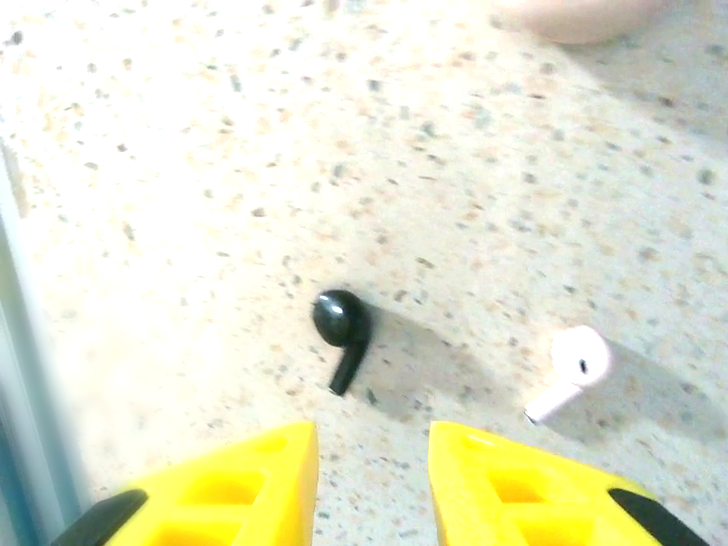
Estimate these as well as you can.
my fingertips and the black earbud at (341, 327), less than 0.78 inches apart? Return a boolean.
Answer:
False
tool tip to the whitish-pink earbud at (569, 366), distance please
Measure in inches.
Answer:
2.5 inches
